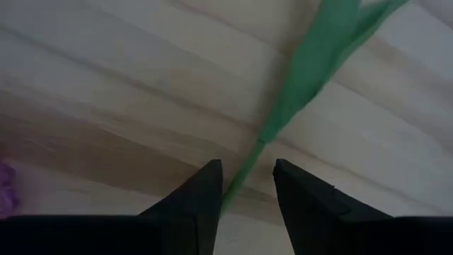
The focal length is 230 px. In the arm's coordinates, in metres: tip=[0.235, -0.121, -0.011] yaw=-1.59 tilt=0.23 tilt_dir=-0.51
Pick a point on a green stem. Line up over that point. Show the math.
Green stem: pixel (272, 127)
Spot straight below the gripper: (250, 167)
Offset right in the picture ≈ 0.010 m
Offset up in the picture ≈ 0.019 m
Picture right, in the arm's axes = (cos(yaw), sin(yaw)) = (cos(-1.59), sin(-1.59)) = (-0.019, -1.000)
Picture up, in the arm's axes = (-sin(yaw), cos(yaw)) = (1.000, -0.019)
Move = offset right × picture right + offset up × picture up = 0.010 × (-0.019, -1.000) + 0.019 × (1.000, -0.019) = (0.019, -0.010) m
New position = tip + move = (0.235, -0.121) + (0.019, -0.010) = (0.254, -0.131) m
Length of the move = √(0.019² + (-0.010)²) = 0.021 m
Lined up to begin with (within 0.02 m)? 0.021 ≥ 0.02, so no
